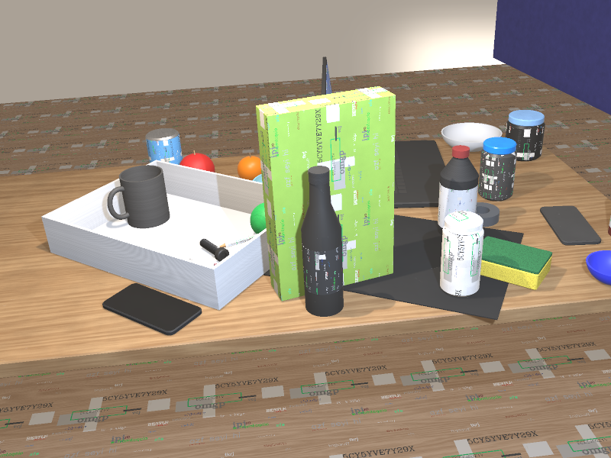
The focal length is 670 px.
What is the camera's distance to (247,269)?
1096 millimetres

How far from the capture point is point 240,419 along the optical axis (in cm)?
214.2

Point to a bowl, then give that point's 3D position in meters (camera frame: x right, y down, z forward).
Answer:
[469, 134], at (0.406, -0.234, 1.660)

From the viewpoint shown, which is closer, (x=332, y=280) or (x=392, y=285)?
(x=332, y=280)

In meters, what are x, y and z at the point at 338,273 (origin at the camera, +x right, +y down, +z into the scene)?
(0.050, 0.067, 1.003)

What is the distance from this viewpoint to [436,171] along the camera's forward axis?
1466mm

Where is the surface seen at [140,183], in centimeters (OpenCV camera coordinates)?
(-31.2, -8.6, 126.6)

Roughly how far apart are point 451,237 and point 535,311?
0.580 ft

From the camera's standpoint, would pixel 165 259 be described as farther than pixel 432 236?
No

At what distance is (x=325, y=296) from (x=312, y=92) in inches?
176.53

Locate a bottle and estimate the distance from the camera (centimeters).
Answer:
(457, 185), 117.1 centimeters

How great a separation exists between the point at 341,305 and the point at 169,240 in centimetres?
39.6

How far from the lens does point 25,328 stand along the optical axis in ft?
3.405

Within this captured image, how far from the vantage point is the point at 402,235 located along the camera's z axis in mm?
1240

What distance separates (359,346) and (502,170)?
1268mm

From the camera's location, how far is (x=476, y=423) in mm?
2077

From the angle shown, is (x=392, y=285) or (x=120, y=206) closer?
(x=392, y=285)

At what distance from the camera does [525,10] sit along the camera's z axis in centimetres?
537.9

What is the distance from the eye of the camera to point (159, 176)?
1287 millimetres
